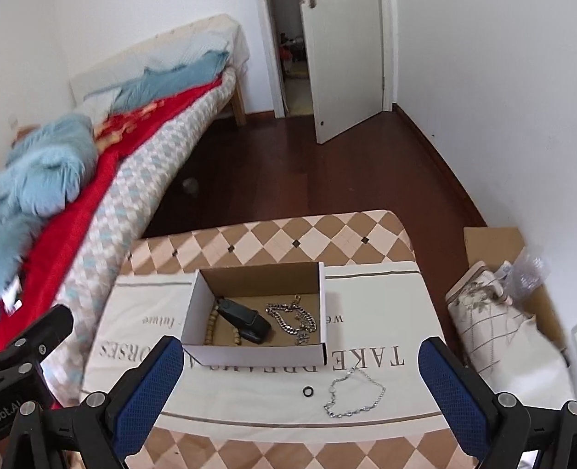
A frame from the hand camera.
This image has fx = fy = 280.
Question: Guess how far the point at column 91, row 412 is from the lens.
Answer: approx. 54 mm

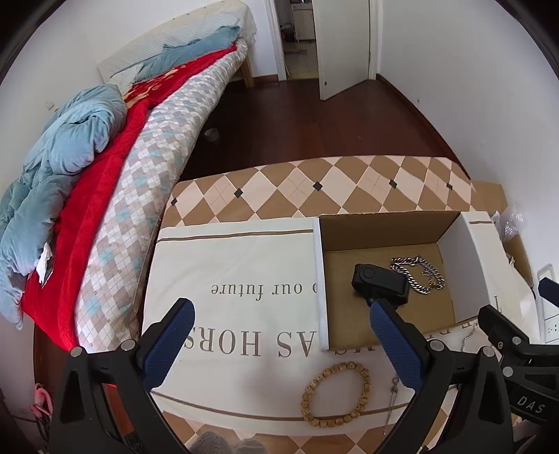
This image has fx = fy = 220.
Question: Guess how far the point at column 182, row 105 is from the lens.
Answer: approx. 549 mm

